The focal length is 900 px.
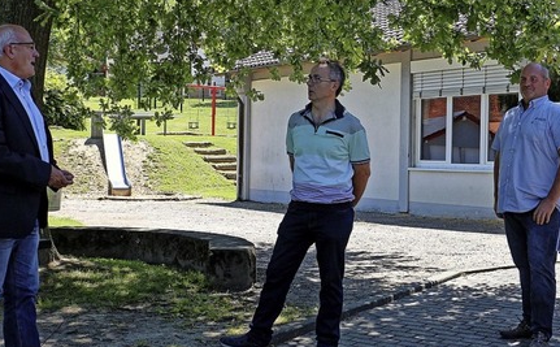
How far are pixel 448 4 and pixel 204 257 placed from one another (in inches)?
141

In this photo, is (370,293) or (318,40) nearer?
(370,293)

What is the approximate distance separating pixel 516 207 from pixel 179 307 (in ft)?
9.88

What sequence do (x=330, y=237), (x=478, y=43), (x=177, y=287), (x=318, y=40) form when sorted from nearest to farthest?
1. (x=330, y=237)
2. (x=177, y=287)
3. (x=318, y=40)
4. (x=478, y=43)

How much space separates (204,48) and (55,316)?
169 inches

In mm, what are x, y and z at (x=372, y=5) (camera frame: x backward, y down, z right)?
(-9634, -1793, 987)

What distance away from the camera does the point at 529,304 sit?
676 cm

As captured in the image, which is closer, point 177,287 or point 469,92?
point 177,287

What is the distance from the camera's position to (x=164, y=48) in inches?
375

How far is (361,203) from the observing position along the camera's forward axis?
841 inches

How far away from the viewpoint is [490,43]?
8.78 metres

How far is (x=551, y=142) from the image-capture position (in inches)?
247

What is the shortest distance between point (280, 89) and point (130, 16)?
50.3 ft

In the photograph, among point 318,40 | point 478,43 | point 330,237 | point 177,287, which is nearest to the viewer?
point 330,237

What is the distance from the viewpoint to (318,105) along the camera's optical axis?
19.8 ft

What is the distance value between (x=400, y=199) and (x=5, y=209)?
16.0 m

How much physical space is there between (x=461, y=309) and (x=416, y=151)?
40.2 feet

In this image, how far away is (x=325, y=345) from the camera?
19.8 feet

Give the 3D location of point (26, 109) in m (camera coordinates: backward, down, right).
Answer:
(-4.99, -0.35, -1.38)

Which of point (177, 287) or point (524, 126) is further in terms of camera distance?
point (177, 287)

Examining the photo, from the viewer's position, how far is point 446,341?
6.80 meters

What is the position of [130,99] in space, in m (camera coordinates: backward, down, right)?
(-9.08, -0.74, -1.49)

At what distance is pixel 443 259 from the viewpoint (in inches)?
471
